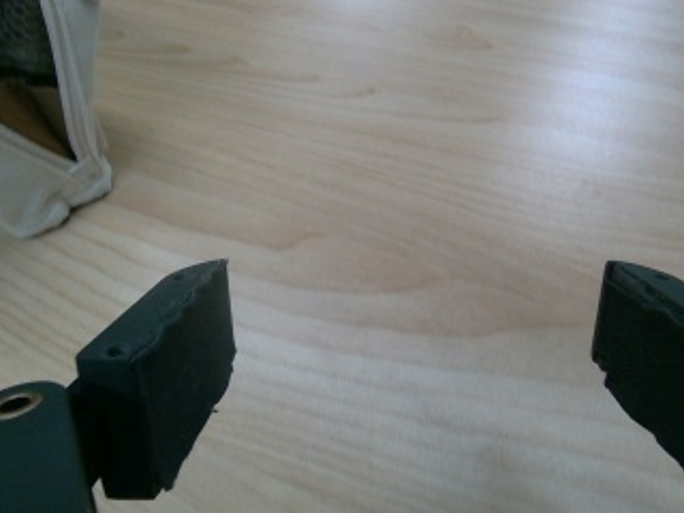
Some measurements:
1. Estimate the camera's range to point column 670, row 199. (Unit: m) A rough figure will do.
The camera is 0.18 metres from point column 670, row 199.
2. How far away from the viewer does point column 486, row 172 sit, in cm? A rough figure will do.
20 centimetres from the camera.
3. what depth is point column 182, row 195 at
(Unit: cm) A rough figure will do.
Point column 182, row 195 sits about 21 centimetres away.
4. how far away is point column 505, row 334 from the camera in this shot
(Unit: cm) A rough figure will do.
It's roughly 15 centimetres from the lens.
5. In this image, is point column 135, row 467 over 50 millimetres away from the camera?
Yes.
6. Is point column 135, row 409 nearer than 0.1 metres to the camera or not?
Yes.
